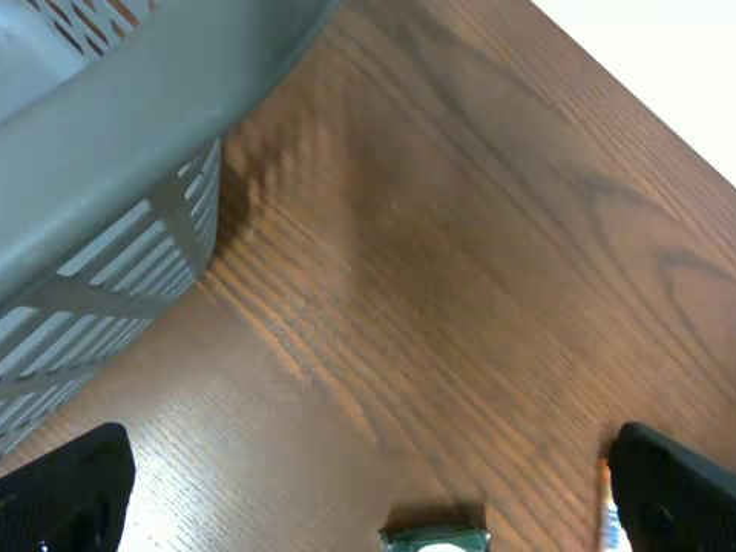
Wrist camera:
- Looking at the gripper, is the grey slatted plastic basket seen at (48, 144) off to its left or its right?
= left
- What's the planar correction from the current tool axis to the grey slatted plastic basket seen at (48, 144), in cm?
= left 5.1 / up 5.6
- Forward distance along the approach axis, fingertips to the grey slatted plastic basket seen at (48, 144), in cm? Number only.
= 1.1
